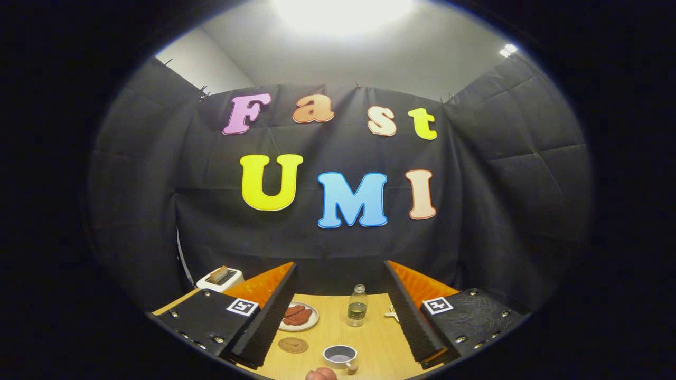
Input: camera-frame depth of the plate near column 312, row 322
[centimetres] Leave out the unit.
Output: 45.5
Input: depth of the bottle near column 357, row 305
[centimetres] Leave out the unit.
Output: 39.8
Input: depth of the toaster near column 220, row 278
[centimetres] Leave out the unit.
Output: 46.5
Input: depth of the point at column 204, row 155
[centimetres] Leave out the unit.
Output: 73.0
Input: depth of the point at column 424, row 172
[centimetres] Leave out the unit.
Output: 84.8
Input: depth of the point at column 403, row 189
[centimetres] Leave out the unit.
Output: 83.4
